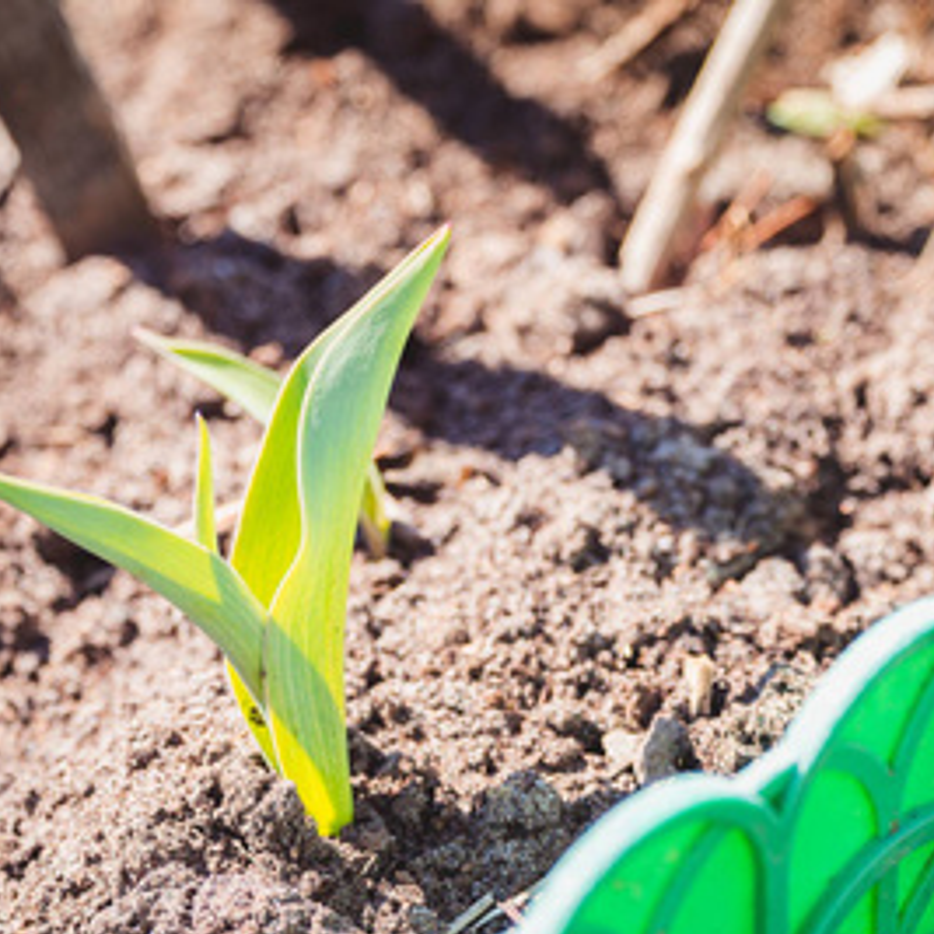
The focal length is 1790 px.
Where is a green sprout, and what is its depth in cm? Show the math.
Position in the image: (271, 533)
Edge pixels: (271, 764), (439, 232)
Size in the image = sqrt((439 - 271)^2 + (764 - 232)^2) = 558 px
Real size: about 12.5 cm
Depth = focal length * real size / size in the image = 1790 * 12.5 / 558 = 40.1 cm
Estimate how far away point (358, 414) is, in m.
0.40
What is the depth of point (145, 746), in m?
0.46
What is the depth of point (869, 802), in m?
0.38
